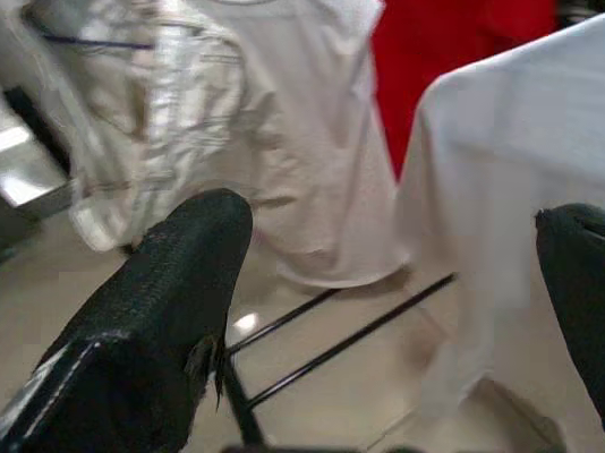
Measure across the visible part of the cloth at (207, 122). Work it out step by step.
True span ≈ 42.3 cm
Endpoints: (56, 117), (379, 128)
Apparent span = √((379 - 56)² + (128 - 117)²) = 323 px
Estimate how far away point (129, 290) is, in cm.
6.4
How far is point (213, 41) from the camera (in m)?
0.505
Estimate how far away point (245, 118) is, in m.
0.564
